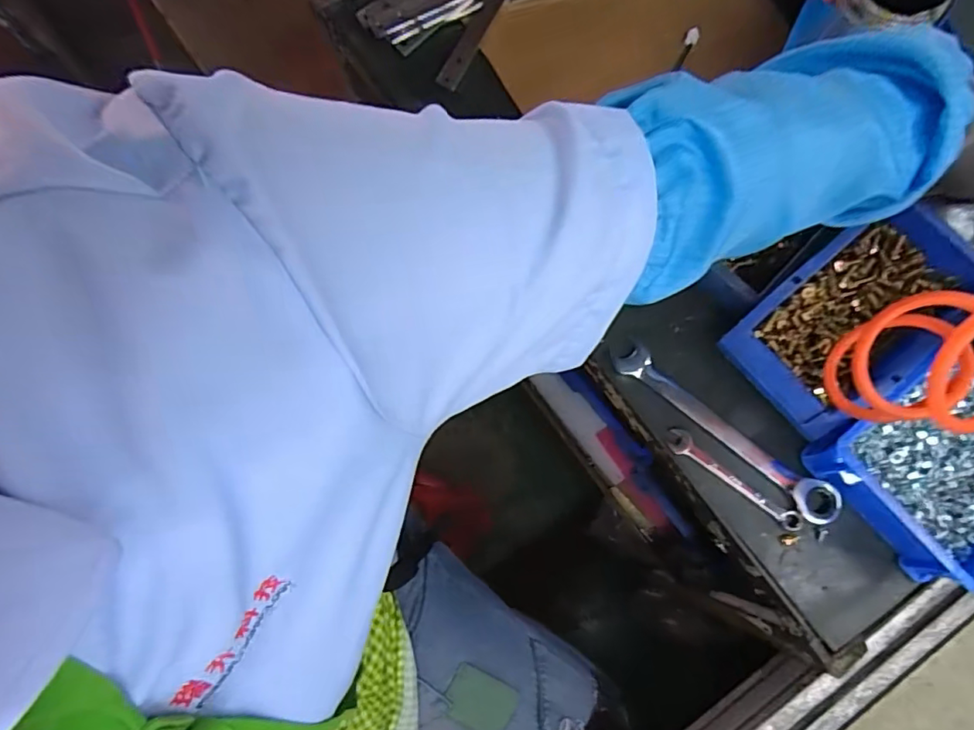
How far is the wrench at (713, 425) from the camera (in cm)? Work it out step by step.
Opposite edges: (615, 356), (836, 518)
True size across the line of sight ≈ 23.2 cm
Size in pixels = √((836 - 615)² + (518 - 356)²) = 274 px
Focal length ≈ 540 px
Distance = focal length × true size / size in pixels = 540 × 23.2 / 274 = 45.7 cm
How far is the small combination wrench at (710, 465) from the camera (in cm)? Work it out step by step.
Opposite edges: (667, 432), (798, 529)
True size across the line of sight ≈ 13.8 cm
Size in pixels = √((798 - 667)² + (529 - 432)²) = 163 px
Distance = focal length × true size / size in pixels = 540 × 13.8 / 163 = 45.7 cm
